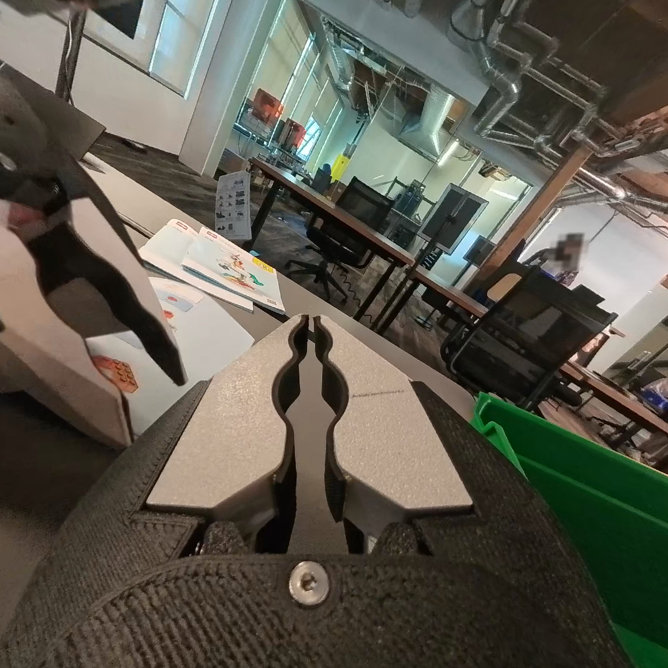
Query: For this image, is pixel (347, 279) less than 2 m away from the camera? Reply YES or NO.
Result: NO
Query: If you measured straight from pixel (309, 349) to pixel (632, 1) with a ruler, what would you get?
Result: 4.48 m
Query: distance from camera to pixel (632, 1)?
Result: 3.03 m
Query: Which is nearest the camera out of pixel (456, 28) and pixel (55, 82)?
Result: pixel (55, 82)
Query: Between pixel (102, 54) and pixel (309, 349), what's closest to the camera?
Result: pixel (309, 349)
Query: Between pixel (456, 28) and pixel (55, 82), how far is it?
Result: 4.03 m
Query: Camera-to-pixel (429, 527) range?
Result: 0.06 m
